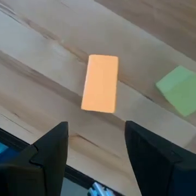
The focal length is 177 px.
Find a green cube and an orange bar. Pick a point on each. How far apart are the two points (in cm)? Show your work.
Green cube: at (184, 89), depth ≈ 14.6 cm
Orange bar: at (100, 83), depth ≈ 15.2 cm
Gap in the image plane ≈ 7.0 cm
Depth gap = 15.2 − 14.6 = 0.6 cm
Straight-line distance = √(gap in the image plane² + depth gap²) = √(7.0² + 0.6²) = 7.0 cm
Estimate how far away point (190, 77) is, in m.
0.143
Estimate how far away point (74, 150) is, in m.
0.230
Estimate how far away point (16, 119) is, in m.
0.230
